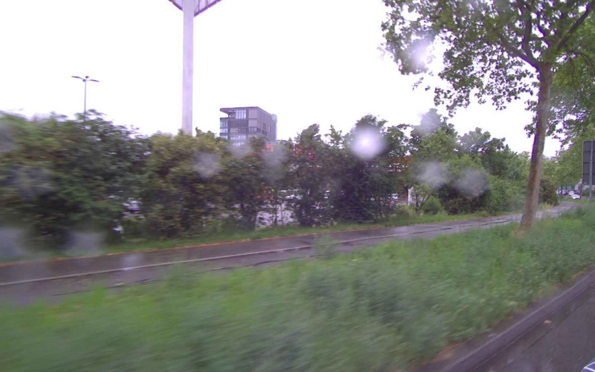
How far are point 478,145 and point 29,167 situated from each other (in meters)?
42.4

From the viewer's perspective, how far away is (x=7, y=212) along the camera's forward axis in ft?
24.2

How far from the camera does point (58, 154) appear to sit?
8.53 metres

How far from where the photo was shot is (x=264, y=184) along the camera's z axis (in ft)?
45.5

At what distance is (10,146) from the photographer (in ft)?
25.8

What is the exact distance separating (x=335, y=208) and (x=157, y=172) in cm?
965

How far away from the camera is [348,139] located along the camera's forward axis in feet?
54.3

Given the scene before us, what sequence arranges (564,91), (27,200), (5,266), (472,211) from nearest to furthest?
(5,266)
(27,200)
(564,91)
(472,211)

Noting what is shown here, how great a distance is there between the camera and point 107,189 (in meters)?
9.43

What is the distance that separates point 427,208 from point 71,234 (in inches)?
730

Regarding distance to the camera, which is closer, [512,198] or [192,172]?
[192,172]

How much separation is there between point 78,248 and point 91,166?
193 cm

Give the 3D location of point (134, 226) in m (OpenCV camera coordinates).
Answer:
(-4.86, 1.17, 10.92)

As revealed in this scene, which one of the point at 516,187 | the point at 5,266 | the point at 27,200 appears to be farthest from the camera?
the point at 516,187

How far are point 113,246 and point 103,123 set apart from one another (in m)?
3.49

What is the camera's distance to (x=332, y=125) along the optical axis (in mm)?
17977

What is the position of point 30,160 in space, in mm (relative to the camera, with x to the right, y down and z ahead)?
(-5762, -524, 7929)

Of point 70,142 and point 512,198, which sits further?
point 512,198

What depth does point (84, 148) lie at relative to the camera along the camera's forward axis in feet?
28.7

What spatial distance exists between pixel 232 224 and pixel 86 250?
4.72 meters

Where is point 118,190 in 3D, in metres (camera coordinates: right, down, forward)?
(-5.04, 0.13, 10.26)

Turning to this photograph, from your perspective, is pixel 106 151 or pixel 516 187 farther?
pixel 516 187

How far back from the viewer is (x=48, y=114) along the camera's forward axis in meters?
9.66
